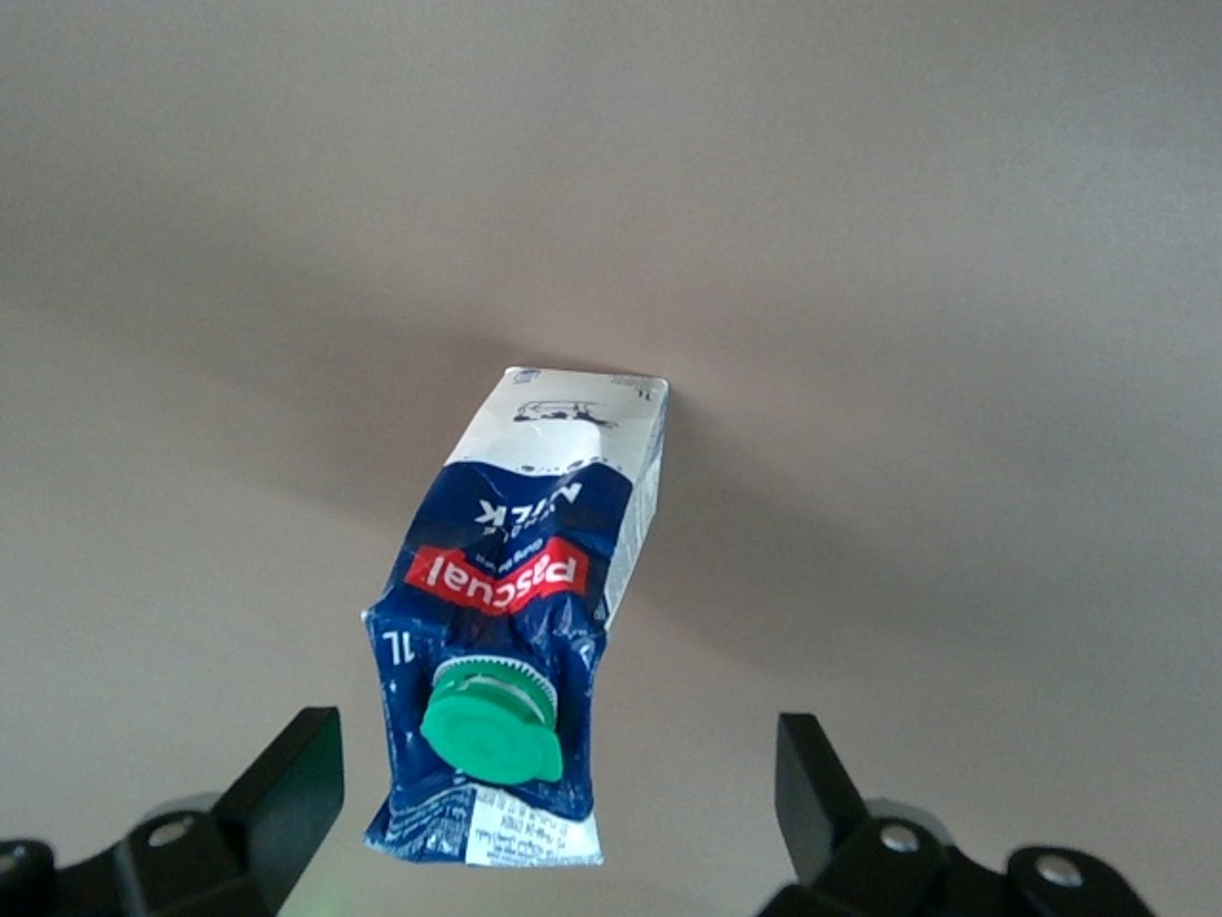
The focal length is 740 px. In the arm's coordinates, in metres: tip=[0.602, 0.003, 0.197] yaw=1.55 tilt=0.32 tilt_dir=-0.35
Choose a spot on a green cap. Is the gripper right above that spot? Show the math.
Green cap: pixel (495, 725)
Spot straight below the gripper: (573, 700)
Gap right in the image ≈ -0.017 m
Gap up in the image ≈ -0.001 m
Image right, in the arm's axes = (cos(yaw), sin(yaw)) = (cos(1.55), sin(1.55)) = (0.021, 1.000)
Image up, in the arm's axes = (-sin(yaw), cos(yaw)) = (-1.000, 0.021)
Move = gap right × image right + gap up × image up = -0.017 × (0.021, 1.000) + (-0.001) × (-1.000, 0.021) = (0.001, -0.017) m
Goal = tip + move = (0.602, 0.003) + (0.001, -0.017) = (0.603, -0.014) m
Length of the move = √(0.001² + (-0.017)²) = 0.017 m
Lined up (within 0.02 m)? 0.017 < 0.02, so yes
